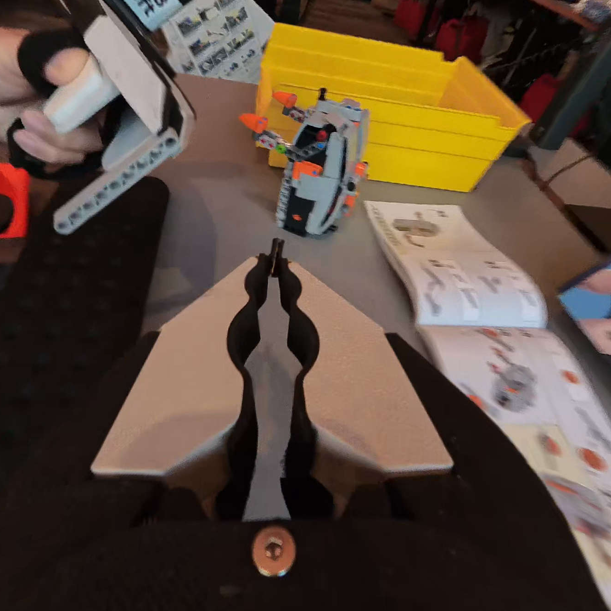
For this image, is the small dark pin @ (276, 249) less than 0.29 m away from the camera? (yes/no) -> Yes
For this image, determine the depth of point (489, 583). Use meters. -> The z-distance from the camera to point (489, 583) is 0.050 m.
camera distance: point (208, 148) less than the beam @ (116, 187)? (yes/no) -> No
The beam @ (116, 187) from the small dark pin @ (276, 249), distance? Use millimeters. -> Measured in 3D, the distance from the beam @ (116, 187) to the small dark pin @ (276, 249) is 80 mm.
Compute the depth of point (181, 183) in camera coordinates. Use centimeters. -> Seen from the camera, point (181, 183) lies at a depth of 38.8 cm.
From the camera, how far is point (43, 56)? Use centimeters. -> The distance from the camera to point (43, 56) is 16.6 cm.
